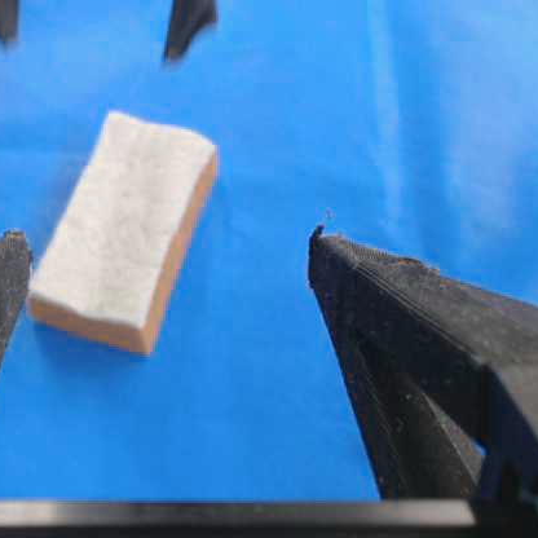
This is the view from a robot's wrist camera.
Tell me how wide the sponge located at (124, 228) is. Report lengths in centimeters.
6
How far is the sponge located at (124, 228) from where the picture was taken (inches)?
14
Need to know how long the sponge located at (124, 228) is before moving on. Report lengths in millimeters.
106
